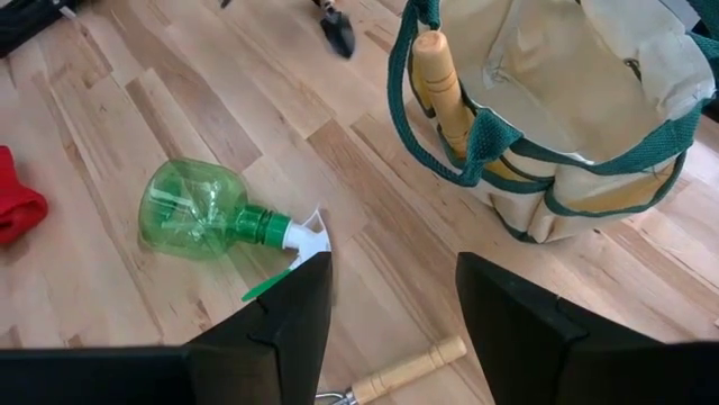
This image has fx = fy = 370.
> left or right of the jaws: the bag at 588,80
right
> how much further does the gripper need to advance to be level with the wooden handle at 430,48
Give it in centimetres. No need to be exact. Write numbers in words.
nine centimetres
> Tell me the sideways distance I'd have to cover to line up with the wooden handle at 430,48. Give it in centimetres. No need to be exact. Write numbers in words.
two centimetres to the right
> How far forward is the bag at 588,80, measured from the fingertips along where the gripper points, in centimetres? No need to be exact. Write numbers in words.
twenty centimetres
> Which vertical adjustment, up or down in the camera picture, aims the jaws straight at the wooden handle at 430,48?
up
